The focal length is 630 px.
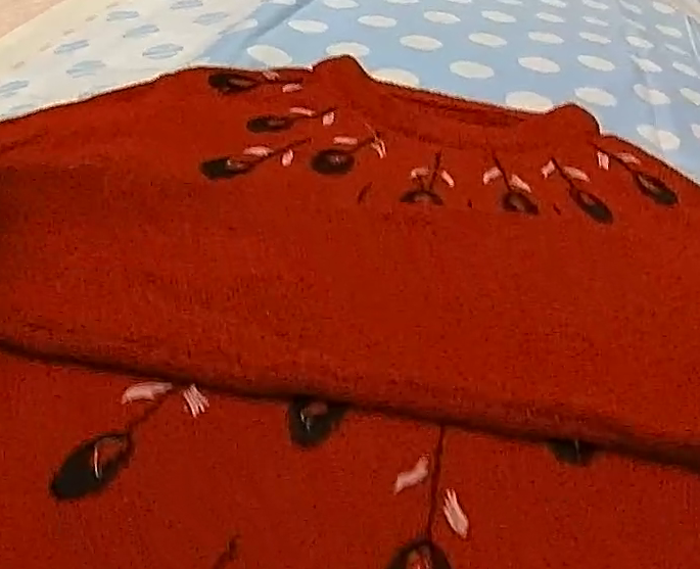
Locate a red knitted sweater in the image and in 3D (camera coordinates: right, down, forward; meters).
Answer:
[328,284], at (-0.008, 0.000, 0.229)

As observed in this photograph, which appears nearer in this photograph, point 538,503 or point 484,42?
point 538,503

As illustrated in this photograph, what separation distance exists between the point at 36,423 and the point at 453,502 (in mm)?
126

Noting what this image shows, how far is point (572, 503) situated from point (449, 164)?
0.189 m

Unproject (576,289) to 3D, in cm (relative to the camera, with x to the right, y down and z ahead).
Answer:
(9.0, -0.1, 24.0)

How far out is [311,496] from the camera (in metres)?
0.161

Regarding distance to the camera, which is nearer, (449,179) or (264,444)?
(264,444)

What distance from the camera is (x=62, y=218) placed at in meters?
0.245

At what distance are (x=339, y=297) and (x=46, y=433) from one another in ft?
0.358

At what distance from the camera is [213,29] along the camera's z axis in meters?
0.458

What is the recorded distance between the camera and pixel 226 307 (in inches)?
8.52

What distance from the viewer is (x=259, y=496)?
0.523ft

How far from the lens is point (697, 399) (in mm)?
197

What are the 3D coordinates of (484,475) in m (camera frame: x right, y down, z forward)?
(0.039, 0.052, 0.171)

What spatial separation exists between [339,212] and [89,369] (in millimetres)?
122

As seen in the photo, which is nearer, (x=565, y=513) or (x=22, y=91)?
(x=565, y=513)

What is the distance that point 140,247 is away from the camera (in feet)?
0.787

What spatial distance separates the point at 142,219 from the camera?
0.253 m
